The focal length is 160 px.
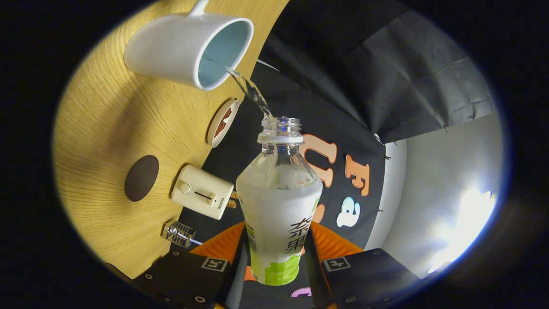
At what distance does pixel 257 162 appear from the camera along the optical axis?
9.8 centimetres

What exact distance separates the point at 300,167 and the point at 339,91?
1102 mm

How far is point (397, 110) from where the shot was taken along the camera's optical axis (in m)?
0.879

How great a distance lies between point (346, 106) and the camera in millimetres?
1060

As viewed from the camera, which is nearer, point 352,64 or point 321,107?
point 352,64

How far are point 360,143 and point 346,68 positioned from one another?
66.0 centimetres

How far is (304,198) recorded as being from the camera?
84 mm

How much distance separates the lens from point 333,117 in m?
1.022

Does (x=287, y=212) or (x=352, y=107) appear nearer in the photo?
(x=287, y=212)

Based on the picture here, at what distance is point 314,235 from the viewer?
10.3cm

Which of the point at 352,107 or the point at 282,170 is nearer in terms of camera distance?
the point at 282,170

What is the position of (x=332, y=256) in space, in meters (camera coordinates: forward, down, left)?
(0.072, 0.073, -0.036)

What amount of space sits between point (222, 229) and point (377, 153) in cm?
138.6

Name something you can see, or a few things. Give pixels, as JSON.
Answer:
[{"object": "wooden table", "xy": [98, 121]}]

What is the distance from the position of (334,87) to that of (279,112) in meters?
0.484

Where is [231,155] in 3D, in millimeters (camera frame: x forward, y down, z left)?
(672, 4, 192)

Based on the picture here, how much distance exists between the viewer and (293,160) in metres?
0.095

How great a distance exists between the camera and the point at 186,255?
6.2 cm
